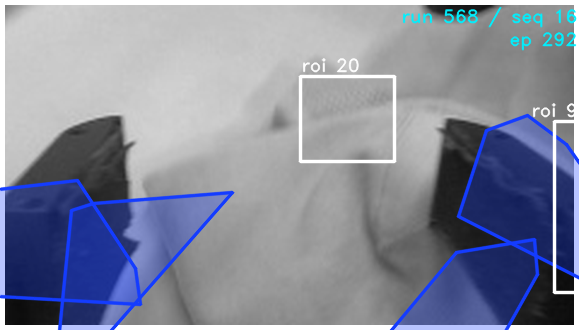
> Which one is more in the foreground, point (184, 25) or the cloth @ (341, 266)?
the cloth @ (341, 266)
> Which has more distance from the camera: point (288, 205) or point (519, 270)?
point (288, 205)
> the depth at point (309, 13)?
18.6 centimetres
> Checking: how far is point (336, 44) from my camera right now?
18.1 centimetres
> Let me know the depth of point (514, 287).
8.5 centimetres
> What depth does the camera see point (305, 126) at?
14.8 centimetres
